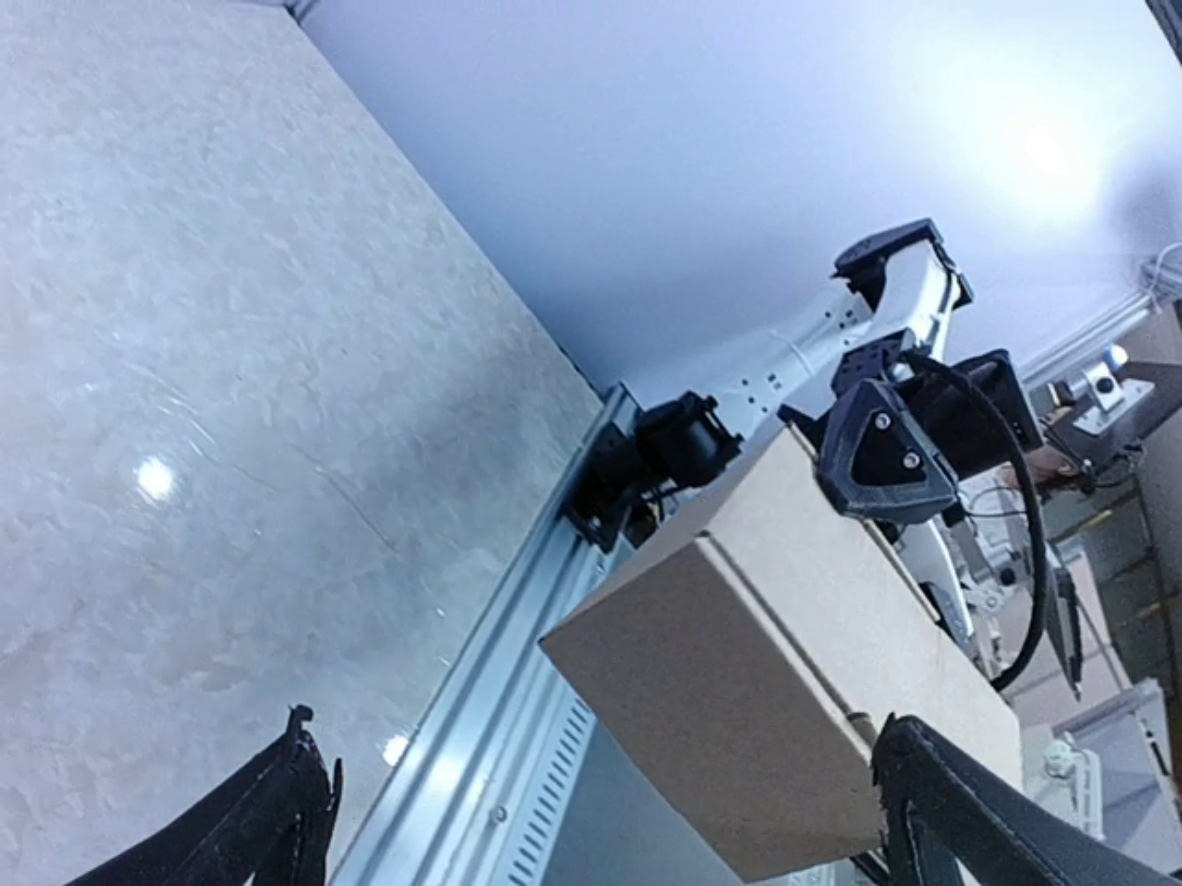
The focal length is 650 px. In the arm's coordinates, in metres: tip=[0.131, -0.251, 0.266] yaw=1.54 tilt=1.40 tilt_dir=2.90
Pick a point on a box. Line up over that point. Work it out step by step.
Box: pixel (745, 654)
Where the gripper would land: (160, 849)
Error right in the image ≈ 0.045 m
Error up in the image ≈ 0.037 m
Image right, in the arm's axes = (cos(yaw), sin(yaw)) = (cos(1.54), sin(1.54)) = (0.031, 1.000)
Image up, in the arm's axes = (-sin(yaw), cos(yaw)) = (-1.000, 0.031)
Move = error right × image right + error up × image up = 0.045 × (0.031, 1.000) + 0.037 × (-1.000, 0.031) = (-0.036, 0.046) m
Goal = tip + move = (0.131, -0.251) + (-0.036, 0.046) = (0.095, -0.205) m
Length of the move = √((-0.036)² + 0.046²) = 0.058 m
Lined up before moving (within 0.02 m)? 0.058 ≥ 0.02, so no
